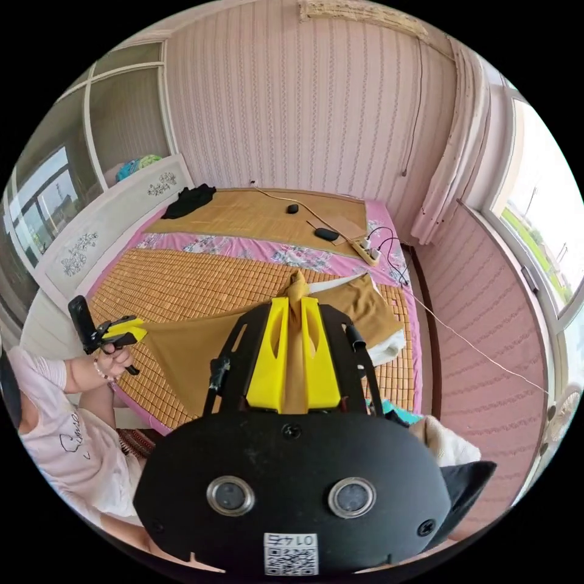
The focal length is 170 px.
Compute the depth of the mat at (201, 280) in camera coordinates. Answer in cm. 70.9 centimetres
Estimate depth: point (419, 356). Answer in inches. 19.7 inches
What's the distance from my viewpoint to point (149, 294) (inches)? 26.1 inches
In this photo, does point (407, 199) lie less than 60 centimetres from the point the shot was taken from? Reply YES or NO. NO
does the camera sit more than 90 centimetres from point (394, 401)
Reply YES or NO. NO
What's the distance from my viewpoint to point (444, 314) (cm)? 90.7 centimetres
